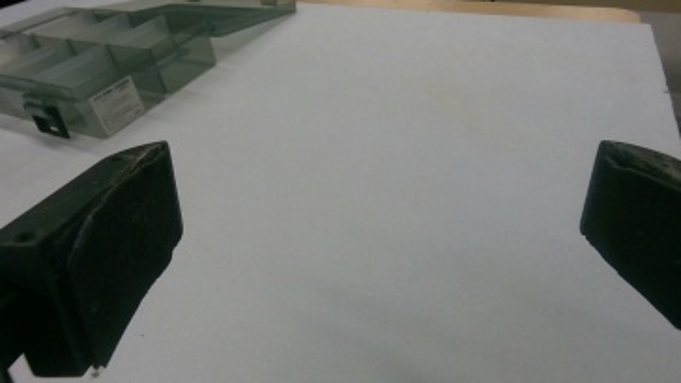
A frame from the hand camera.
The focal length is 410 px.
**Question:** How wide is the white label seen at <116, 103> where the fingers would close on it (millimeters)? Digits only.
**Answer:** 33

